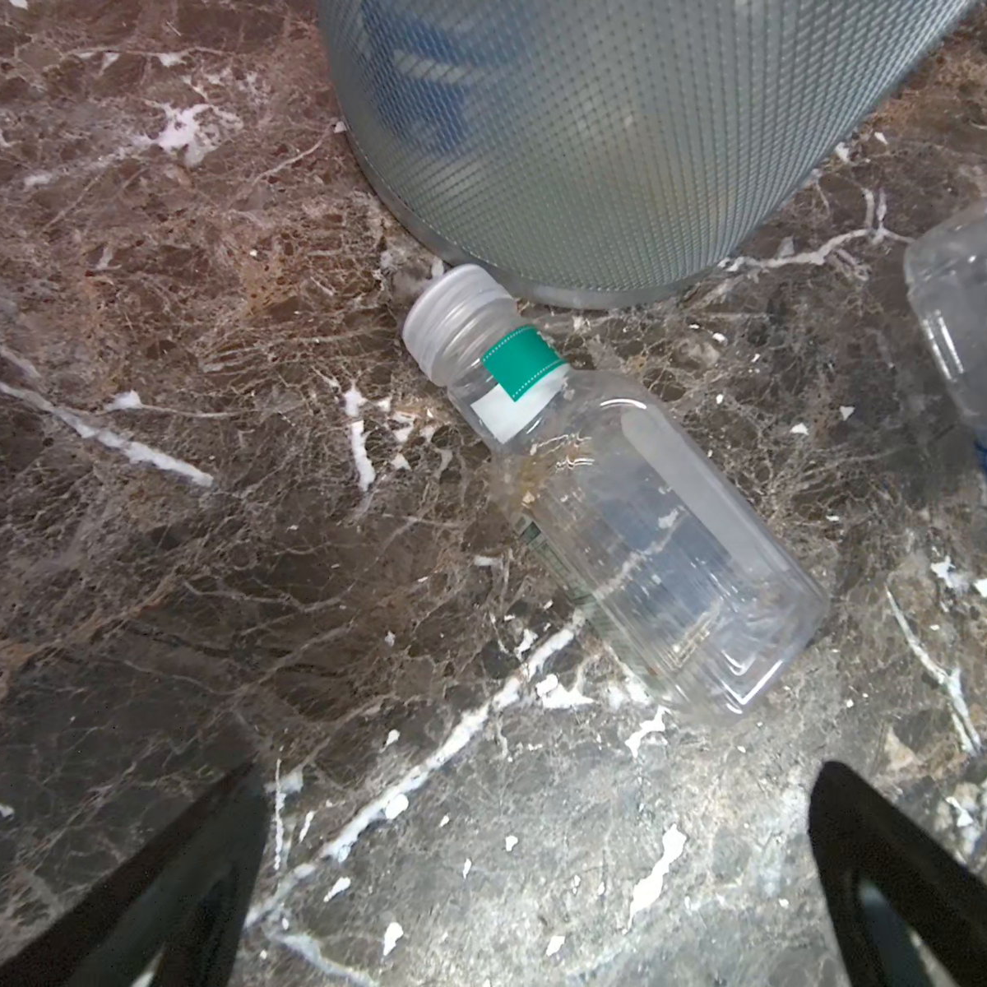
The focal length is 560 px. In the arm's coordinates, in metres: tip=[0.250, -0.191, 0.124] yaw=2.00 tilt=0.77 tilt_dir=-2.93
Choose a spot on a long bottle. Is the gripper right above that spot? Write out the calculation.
Long bottle: at (700, 598)
Where the gripper would land: (463, 720)
Gap right in the image ≈ 0.063 m
Gap up in the image ≈ 0.036 m
Image right, in the arm's axes = (cos(yaw), sin(yaw)) = (cos(2.00), sin(2.00)) = (-0.416, 0.909)
Image up, in the arm's axes = (-sin(yaw), cos(yaw)) = (-0.909, -0.416)
Move = gap right * image right + gap up * image up = 0.063 * (-0.416, 0.909) + 0.036 * (-0.909, -0.416) = (-0.059, 0.042) m
Goal = tip + move = (0.250, -0.191) + (-0.059, 0.042) = (0.191, -0.149) m
Length of the move = sqrt((-0.059)^2 + 0.042^2) = 0.072 m
Lined up (within 0.02 m)? 0.072 >= 0.02, so no
